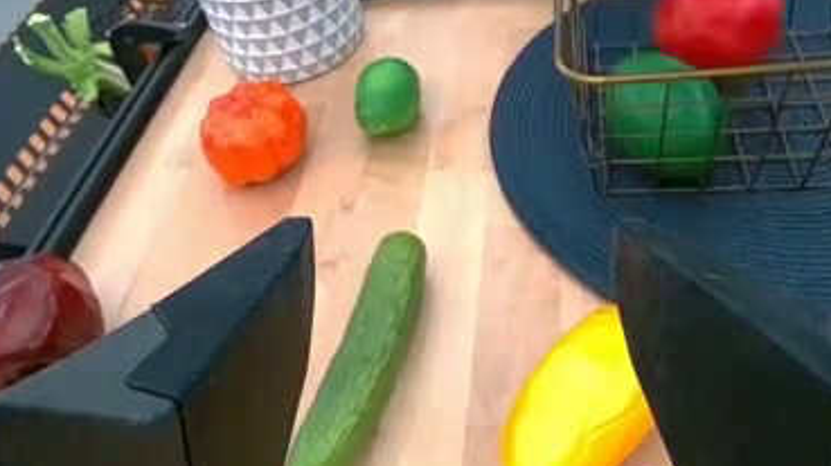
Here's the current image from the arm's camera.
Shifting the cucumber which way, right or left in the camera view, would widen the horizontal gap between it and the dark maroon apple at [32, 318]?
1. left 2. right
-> 2
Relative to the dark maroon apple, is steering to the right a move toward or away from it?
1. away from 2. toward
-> 1
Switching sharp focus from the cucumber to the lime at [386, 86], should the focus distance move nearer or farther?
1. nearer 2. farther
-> 2
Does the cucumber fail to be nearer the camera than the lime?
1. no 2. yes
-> 1
